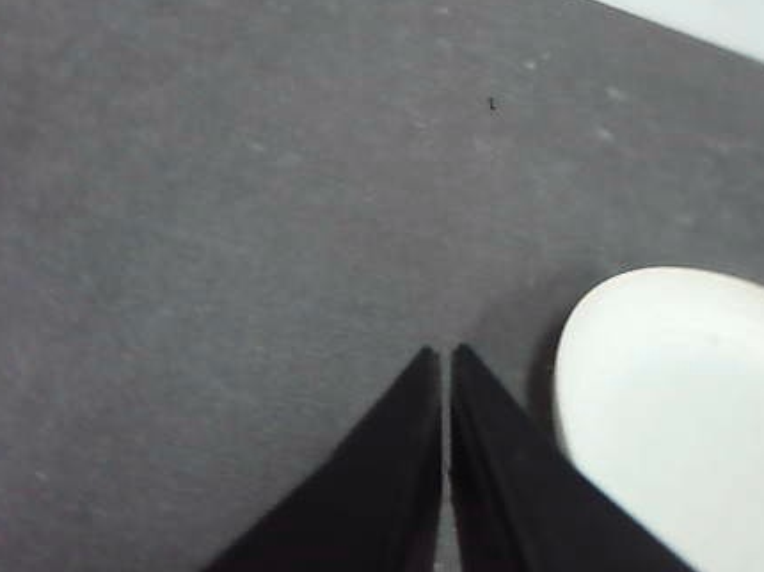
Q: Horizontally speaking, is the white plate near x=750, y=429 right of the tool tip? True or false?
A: true
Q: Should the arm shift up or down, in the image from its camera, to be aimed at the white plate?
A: down
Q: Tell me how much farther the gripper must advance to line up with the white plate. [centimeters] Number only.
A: 16.3
